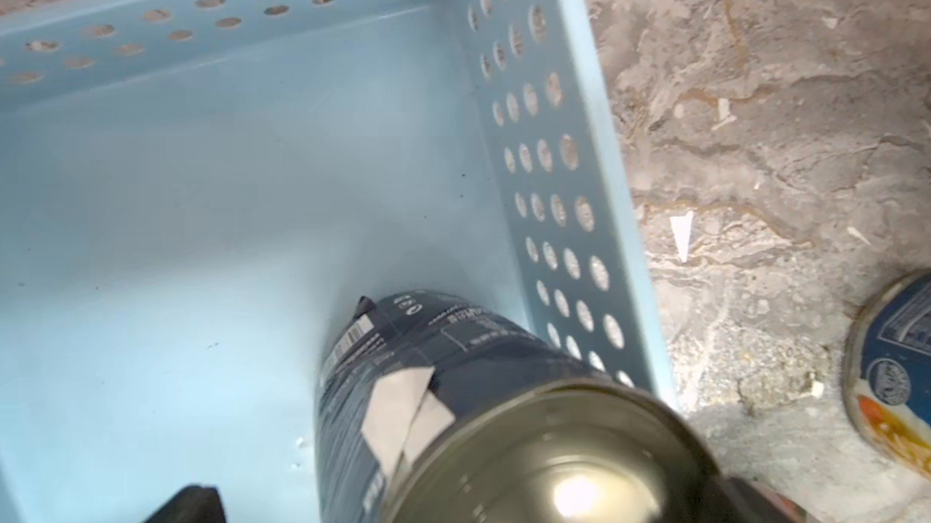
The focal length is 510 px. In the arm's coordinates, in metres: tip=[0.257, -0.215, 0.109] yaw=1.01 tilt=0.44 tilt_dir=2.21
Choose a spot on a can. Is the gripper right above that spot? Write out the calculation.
Can: pixel (566, 500)
Where the gripper would land: (462, 498)
Gap right in the image ≈ 0.017 m
Gap up in the image ≈ 0.006 m
Image right, in the arm's axes = (cos(yaw), sin(yaw)) = (cos(1.01), sin(1.01)) = (0.532, 0.847)
Image up, in the arm's axes = (-sin(yaw), cos(yaw)) = (-0.847, 0.532)
Move = gap right · image right + gap up · image up = 0.017 · (0.532, 0.847) + 0.006 · (-0.847, 0.532) = (0.004, 0.018) m
Target = tip + move = (0.257, -0.215) + (0.004, 0.018) = (0.261, -0.197) m
Distance to move = √(0.004² + 0.018²) = 0.018 m
Lined up (within 0.02 m)? 0.018 < 0.02, so yes
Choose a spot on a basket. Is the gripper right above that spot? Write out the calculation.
Basket: pixel (533, 79)
Where the gripper would land: (462, 498)
Gap right in the image ≈ 0.026 m
Gap up in the image ≈ 0.081 m
Image right, in the arm's axes = (cos(yaw), sin(yaw)) = (cos(1.01), sin(1.01)) = (0.532, 0.847)
Image up, in the arm's axes = (-sin(yaw), cos(yaw)) = (-0.847, 0.532)
Move = gap right · image right + gap up · image up = 0.026 · (0.532, 0.847) + 0.081 · (-0.847, 0.532) = (-0.055, 0.065) m
Target = tip + move = (0.257, -0.215) + (-0.055, 0.065) = (0.202, -0.150) m
Distance to move = √((-0.055)² + 0.065²) = 0.085 m
Lined up (within 0.02 m)? 0.085 ≥ 0.02, so no
